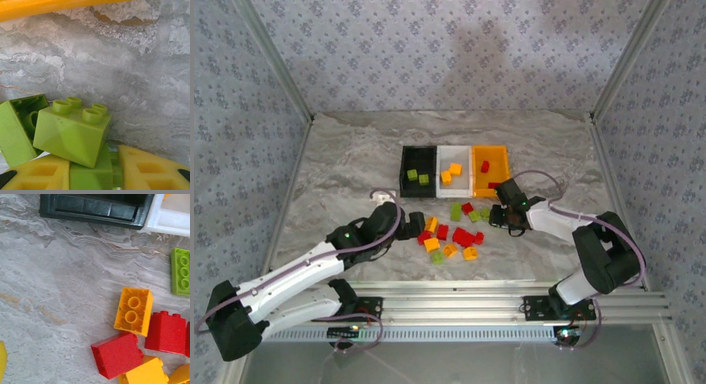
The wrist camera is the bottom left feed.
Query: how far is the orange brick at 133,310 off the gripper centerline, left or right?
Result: right 31 mm
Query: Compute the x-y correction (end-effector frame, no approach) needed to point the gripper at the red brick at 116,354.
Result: right 11 mm / down 76 mm
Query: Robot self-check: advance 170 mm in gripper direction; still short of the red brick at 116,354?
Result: no
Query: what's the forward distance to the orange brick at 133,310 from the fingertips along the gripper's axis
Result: 114 mm
